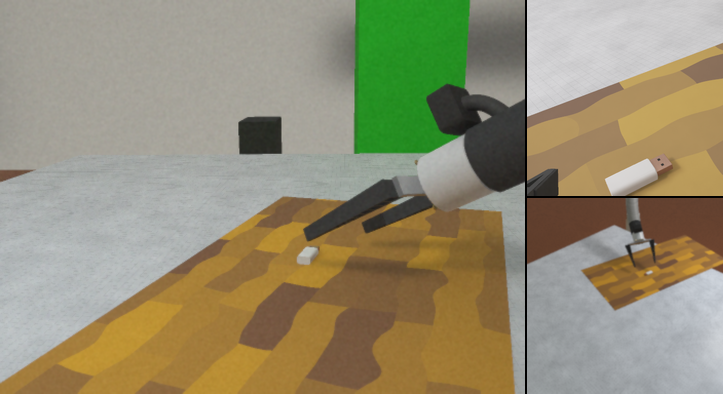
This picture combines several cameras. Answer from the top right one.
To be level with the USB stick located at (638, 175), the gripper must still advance 1.4 in.
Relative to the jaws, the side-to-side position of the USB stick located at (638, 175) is 0.3 in to the left.
